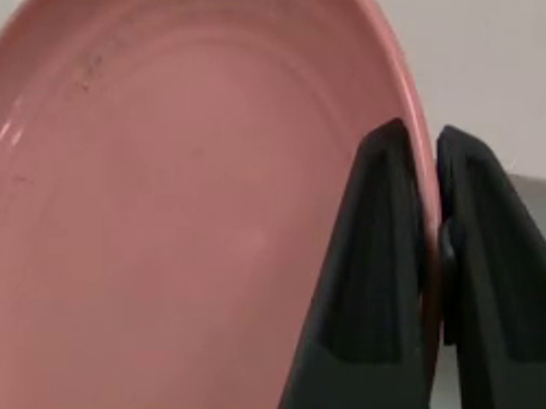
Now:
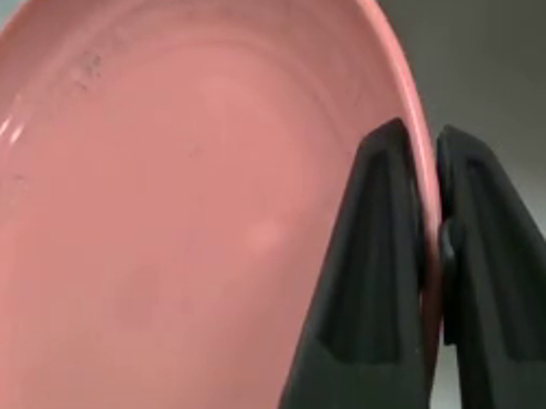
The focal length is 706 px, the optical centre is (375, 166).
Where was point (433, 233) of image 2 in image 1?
on the gripper
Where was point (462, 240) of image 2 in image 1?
on the gripper
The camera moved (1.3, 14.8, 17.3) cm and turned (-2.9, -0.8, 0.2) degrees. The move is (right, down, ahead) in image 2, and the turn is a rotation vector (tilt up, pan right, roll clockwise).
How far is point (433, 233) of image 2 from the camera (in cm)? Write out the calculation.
Same point in image 1: it moves with the camera, so can't triangulate
Estimated depth ≈ 9.8 cm
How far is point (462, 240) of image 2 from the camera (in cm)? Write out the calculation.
Same point in image 1: it moves with the camera, so can't triangulate
Estimated depth ≈ 9.1 cm
